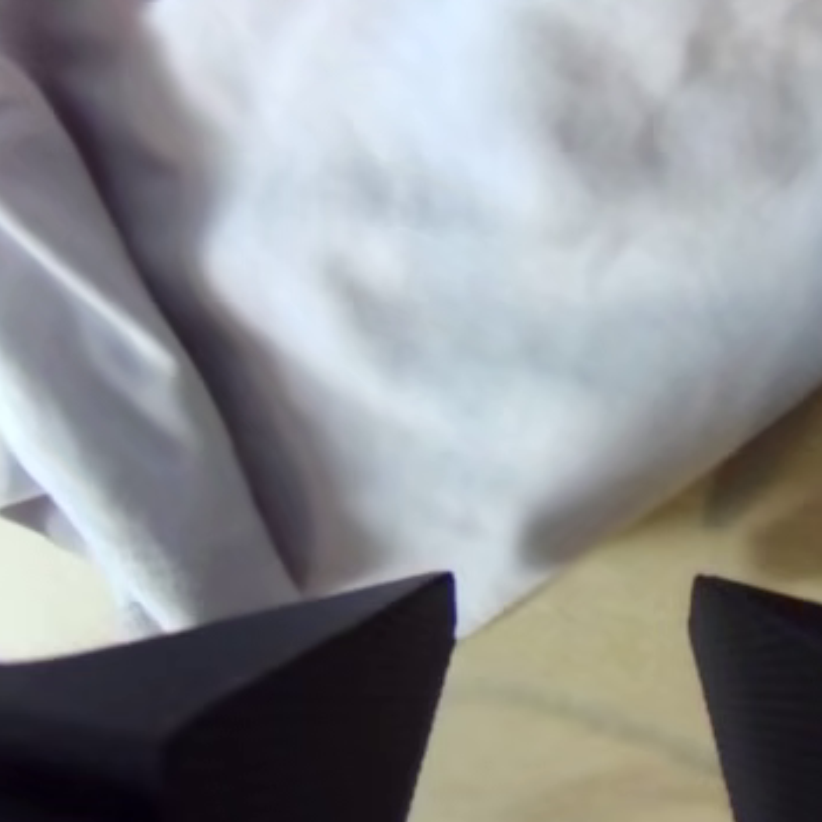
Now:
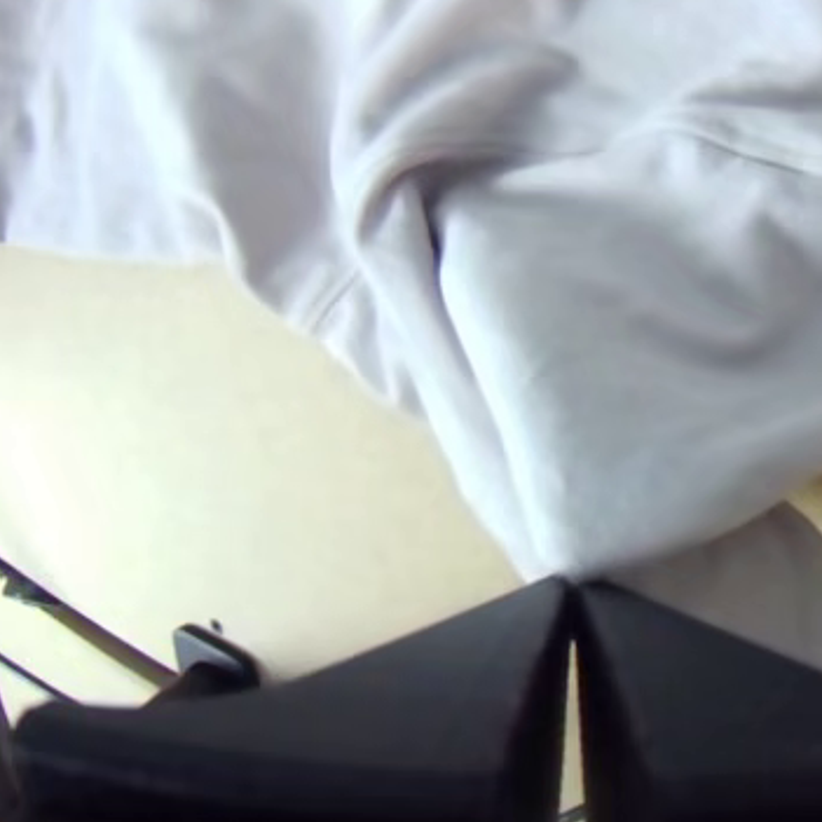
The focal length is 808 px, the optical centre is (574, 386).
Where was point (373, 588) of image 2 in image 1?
[99, 604]
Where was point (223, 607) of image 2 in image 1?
out of view
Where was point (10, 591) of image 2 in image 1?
out of view
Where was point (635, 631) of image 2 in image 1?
on the gripper
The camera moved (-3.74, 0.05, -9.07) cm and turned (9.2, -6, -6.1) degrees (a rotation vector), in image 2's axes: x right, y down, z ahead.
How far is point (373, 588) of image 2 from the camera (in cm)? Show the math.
In image 1: (99, 604)
Lens distortion: too large to triangulate
Depth by eye: about 26.0 cm
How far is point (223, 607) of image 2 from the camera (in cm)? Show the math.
In image 1: out of view, so can't triangulate
Depth by eye: about 29.5 cm
